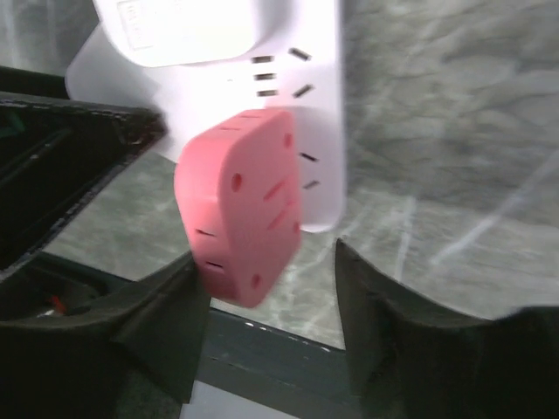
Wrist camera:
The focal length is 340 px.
Find the left/right offset of the white plug at pixel (155, 32) relative to the tips of the gripper.
Answer: Should be 3.7 cm to the left.
Would moving the gripper 1.5 cm in its pointing direction leave it still before the white plug at pixel (155, 32)?
Answer: yep
How far sideways must you move the gripper to be aligned with the pink adapter at pixel (238, 194)?
Answer: 0.9 cm to the left or so.
